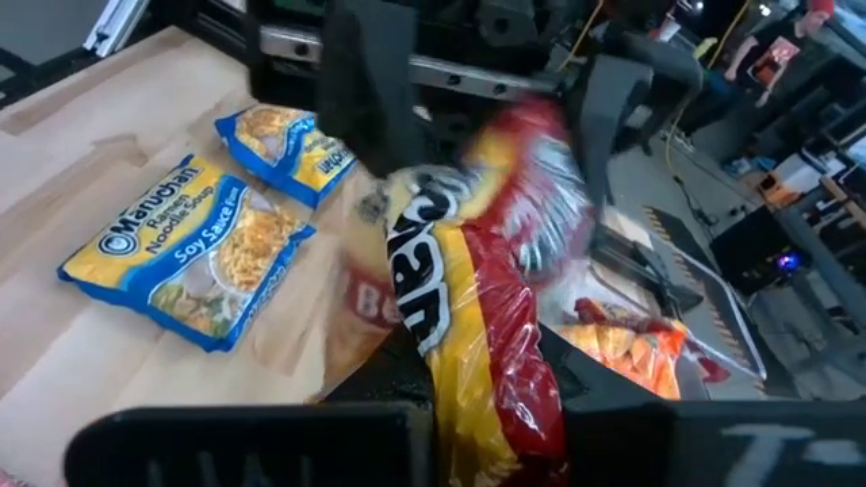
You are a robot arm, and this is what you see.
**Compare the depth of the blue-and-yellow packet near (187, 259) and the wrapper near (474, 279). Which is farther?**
It would be the blue-and-yellow packet.

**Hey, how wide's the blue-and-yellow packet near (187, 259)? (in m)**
About 0.11 m.

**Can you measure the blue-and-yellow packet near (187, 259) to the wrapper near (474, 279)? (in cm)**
About 27 cm.

